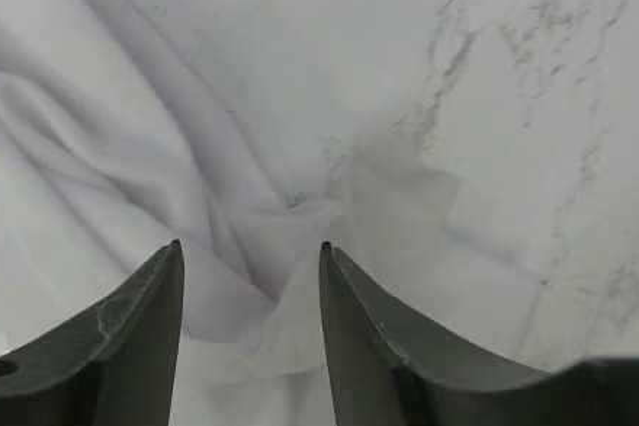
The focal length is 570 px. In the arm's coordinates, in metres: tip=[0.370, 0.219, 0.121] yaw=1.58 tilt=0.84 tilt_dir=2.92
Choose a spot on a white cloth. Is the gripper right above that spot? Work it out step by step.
White cloth: at (6, 140)
Where the gripper would land: (206, 227)
Error right in the picture ≈ -0.071 m
Error up in the picture ≈ 0.033 m
Picture right, in the arm's axes = (cos(yaw), sin(yaw)) = (cos(1.58), sin(1.58)) = (-0.009, 1.000)
Picture up, in the arm's axes = (-sin(yaw), cos(yaw)) = (-1.000, -0.009)
Move = error right · picture right + error up · picture up = -0.071 · (-0.009, 1.000) + 0.033 · (-1.000, -0.009) = (-0.032, -0.071) m
New position = tip + move = (0.370, 0.219) + (-0.032, -0.071) = (0.338, 0.148) m
Length of the move = √((-0.032)² + (-0.071)²) = 0.078 m
Lined up (within 0.02 m)? 0.078 ≥ 0.02, so no
